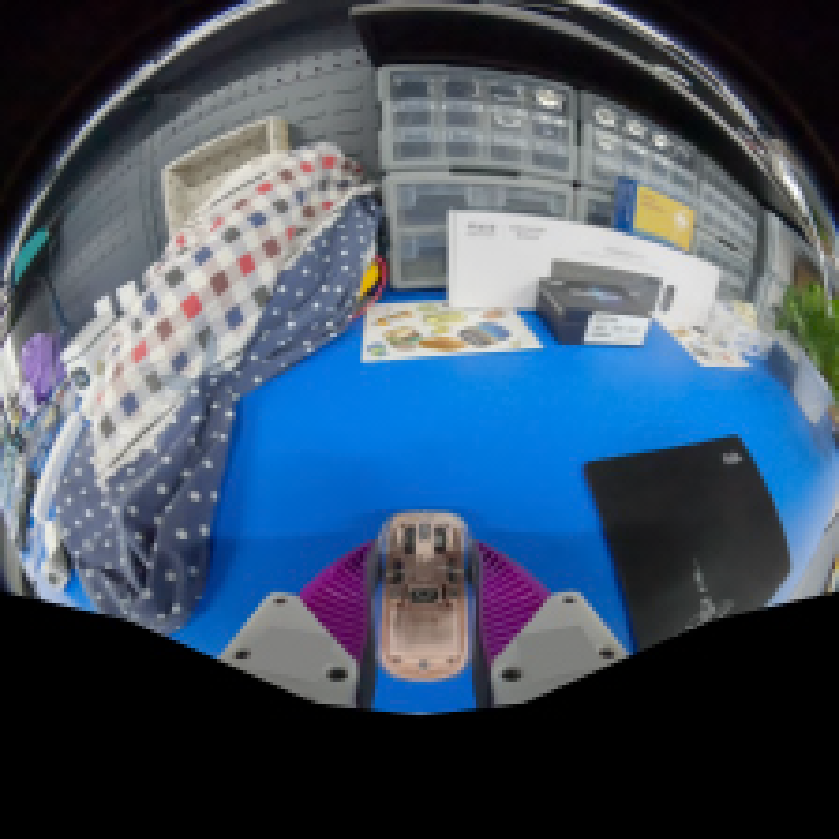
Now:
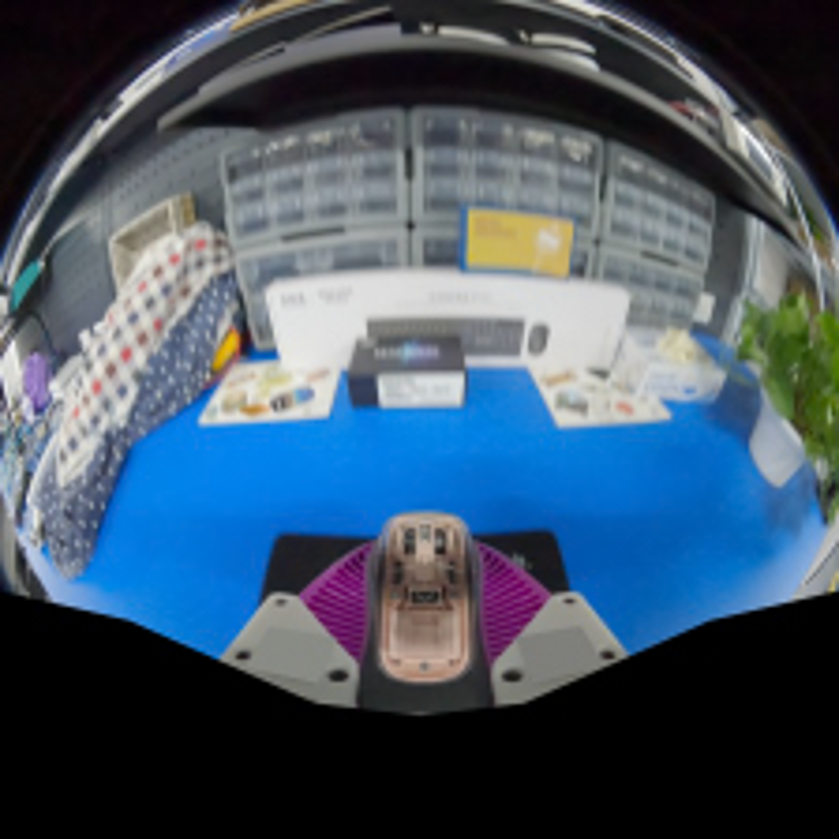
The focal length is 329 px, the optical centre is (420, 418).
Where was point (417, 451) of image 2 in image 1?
[638, 381]
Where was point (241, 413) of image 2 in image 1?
[424, 347]
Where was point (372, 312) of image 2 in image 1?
[556, 255]
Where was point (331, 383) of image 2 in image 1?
[517, 322]
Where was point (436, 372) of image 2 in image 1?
[631, 314]
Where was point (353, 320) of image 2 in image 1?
[539, 260]
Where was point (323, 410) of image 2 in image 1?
[533, 343]
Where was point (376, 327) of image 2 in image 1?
[560, 270]
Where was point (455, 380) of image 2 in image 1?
[643, 322]
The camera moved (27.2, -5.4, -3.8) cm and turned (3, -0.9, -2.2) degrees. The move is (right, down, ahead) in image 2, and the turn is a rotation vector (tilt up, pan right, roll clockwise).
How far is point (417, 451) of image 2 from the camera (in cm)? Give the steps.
In image 1: (638, 381)
Lens distortion: too large to triangulate
Depth ≈ 36.4 cm
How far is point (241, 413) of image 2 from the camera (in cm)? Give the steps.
In image 1: (424, 347)
Lens distortion: too large to triangulate
Depth ≈ 41.9 cm
